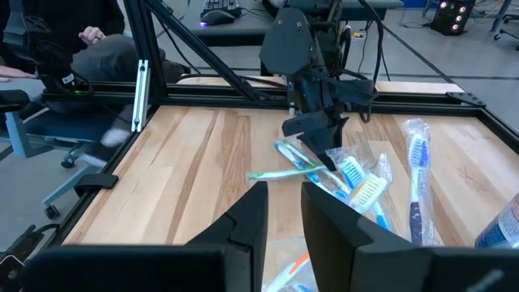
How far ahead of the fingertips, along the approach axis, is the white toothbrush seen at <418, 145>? 4.9 inches
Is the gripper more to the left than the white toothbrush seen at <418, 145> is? yes
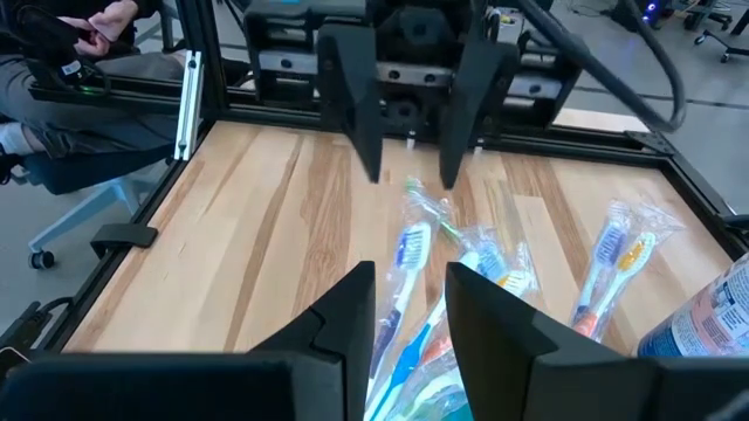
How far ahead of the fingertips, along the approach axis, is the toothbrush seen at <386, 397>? 5.5 inches
